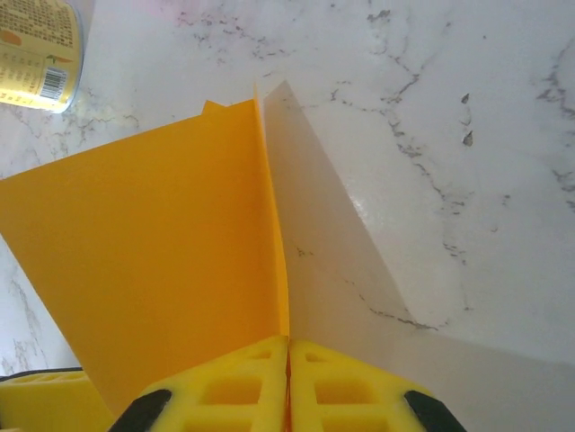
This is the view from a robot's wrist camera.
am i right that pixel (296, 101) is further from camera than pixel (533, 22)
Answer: yes
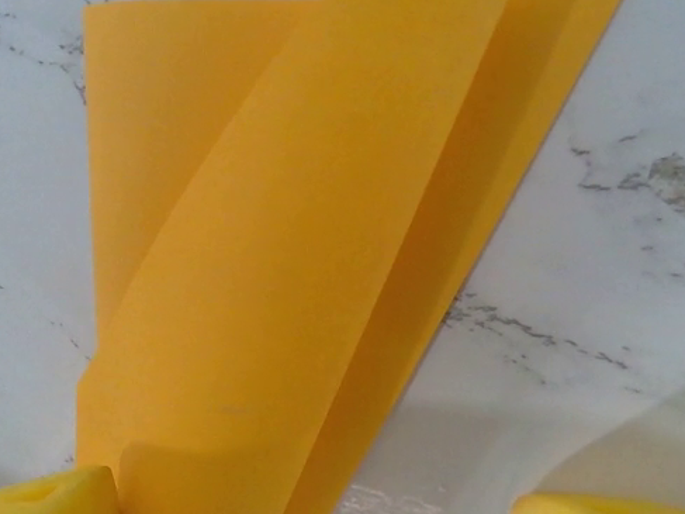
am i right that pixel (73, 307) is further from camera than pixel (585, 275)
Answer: yes
